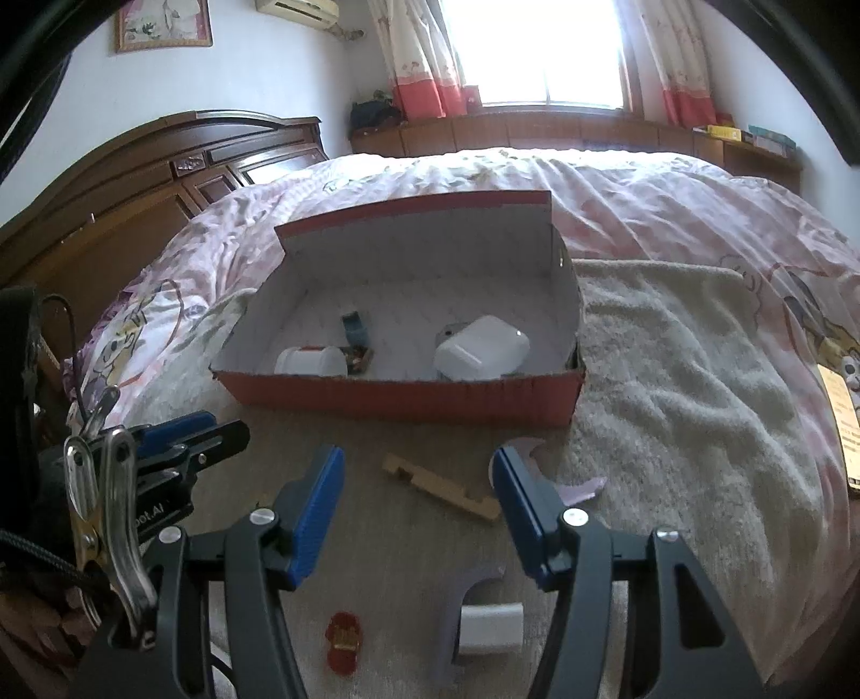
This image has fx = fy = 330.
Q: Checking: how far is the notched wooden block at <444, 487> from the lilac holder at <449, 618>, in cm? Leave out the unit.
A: 7.5
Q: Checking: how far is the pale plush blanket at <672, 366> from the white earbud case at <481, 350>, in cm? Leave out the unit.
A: 15.5
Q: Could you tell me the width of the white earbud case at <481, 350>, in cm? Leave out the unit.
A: 5.9
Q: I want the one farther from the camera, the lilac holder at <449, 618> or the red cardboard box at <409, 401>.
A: red cardboard box
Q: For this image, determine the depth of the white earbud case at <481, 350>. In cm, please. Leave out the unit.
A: 18.8
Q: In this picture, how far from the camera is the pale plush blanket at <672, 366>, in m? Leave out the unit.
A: 0.193
